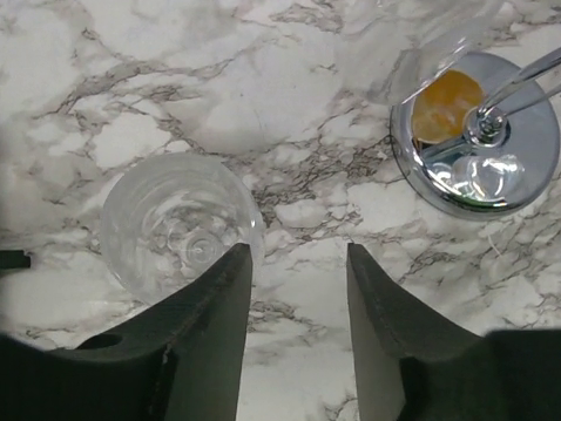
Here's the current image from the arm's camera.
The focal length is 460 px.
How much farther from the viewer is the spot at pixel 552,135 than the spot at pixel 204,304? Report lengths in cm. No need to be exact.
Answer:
27 cm.
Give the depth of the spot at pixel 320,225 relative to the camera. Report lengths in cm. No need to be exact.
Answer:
36 cm.
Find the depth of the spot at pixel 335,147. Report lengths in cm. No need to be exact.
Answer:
37 cm.
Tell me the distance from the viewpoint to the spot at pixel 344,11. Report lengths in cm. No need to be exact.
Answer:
40 cm.
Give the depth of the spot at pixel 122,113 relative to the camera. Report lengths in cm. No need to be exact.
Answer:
37 cm.
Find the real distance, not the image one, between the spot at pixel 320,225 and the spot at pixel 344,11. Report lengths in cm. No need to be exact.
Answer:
19 cm.
